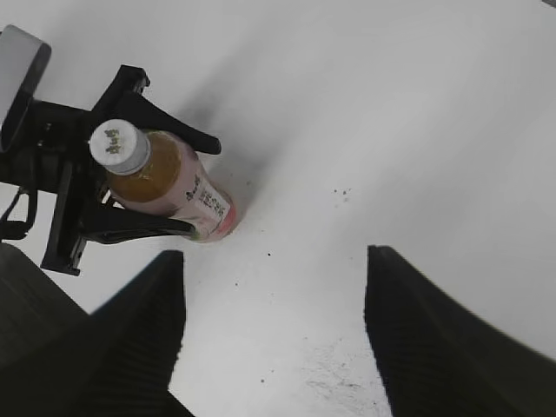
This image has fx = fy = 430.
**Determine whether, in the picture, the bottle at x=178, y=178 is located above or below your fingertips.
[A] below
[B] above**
B

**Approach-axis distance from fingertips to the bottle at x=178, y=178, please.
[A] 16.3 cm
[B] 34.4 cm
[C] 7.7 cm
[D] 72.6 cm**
A

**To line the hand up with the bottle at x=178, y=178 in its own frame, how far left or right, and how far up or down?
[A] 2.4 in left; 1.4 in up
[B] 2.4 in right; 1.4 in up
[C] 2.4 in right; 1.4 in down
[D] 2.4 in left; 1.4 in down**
D

